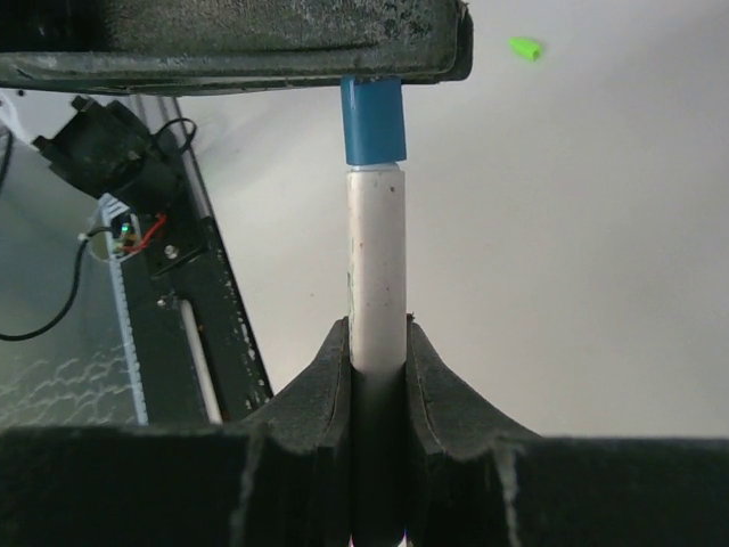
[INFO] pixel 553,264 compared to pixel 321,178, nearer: pixel 553,264
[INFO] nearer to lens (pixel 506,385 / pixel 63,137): pixel 506,385
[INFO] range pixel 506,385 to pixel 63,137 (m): 0.427
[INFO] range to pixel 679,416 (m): 0.327
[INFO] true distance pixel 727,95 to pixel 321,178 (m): 0.377
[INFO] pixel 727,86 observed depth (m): 0.407
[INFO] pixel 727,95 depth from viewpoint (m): 0.403
